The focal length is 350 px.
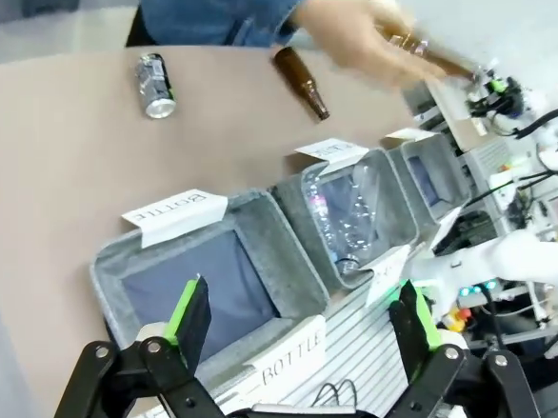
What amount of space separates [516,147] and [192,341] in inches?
127.37

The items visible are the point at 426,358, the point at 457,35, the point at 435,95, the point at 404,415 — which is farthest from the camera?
the point at 457,35

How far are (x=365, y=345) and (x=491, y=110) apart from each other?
0.679 m

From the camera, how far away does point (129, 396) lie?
0.093m

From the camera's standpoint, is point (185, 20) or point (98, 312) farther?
point (185, 20)

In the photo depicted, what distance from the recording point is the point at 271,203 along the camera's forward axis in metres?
0.522

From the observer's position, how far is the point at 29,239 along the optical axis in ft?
1.281

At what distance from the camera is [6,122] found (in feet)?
1.339

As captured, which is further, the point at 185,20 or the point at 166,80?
the point at 185,20

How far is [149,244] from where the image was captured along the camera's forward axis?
1.436ft

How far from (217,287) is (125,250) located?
0.527 ft

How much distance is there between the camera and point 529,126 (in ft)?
2.276

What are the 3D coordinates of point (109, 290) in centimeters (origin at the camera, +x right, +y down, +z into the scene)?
(-22.5, 10.9, 41.2)

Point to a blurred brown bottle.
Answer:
(430,58)

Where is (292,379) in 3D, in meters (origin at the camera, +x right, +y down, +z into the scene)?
(0.020, 0.249, 0.464)

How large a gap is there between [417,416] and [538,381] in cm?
290.2

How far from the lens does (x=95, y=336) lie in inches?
15.87

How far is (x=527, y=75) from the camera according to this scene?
2.551 metres
